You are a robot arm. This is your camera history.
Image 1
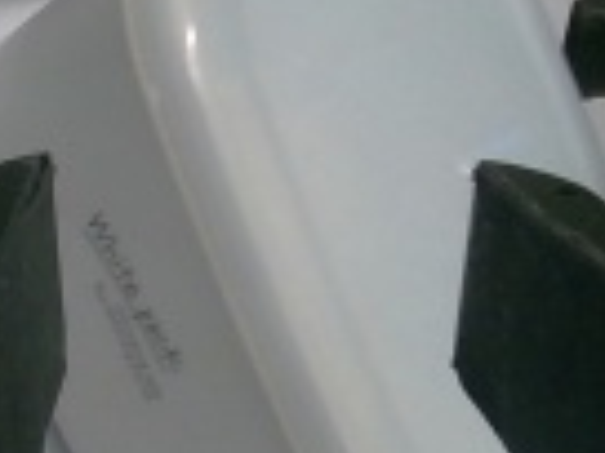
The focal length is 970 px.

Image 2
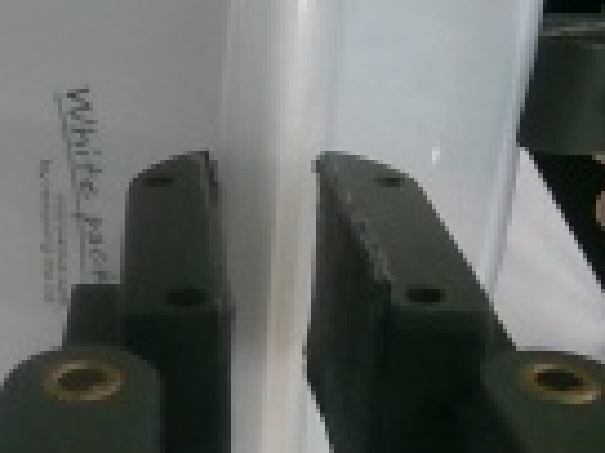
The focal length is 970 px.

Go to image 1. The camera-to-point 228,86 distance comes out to 12.6 cm.
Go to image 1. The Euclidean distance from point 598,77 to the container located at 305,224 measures 13.9 cm.
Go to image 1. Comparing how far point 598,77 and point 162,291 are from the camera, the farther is point 598,77.
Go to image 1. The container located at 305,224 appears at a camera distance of 13.0 cm.
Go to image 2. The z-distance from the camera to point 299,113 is 11.6 cm.
